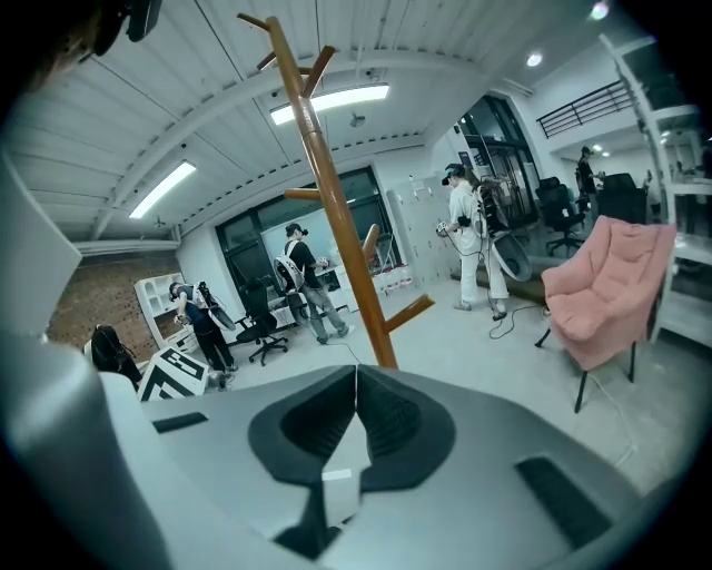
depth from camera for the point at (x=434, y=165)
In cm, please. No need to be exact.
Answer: 259 cm or so.
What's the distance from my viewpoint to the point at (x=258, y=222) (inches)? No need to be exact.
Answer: About 112 in from the camera.
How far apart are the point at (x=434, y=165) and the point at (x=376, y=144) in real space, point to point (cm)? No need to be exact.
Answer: I get 112 cm.
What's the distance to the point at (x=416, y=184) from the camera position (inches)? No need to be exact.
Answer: The camera is 90 in from the point at (x=416, y=184).
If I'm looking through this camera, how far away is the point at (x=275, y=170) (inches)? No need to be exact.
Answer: Approximately 93 in.
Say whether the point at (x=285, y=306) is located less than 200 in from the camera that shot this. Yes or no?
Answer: Yes
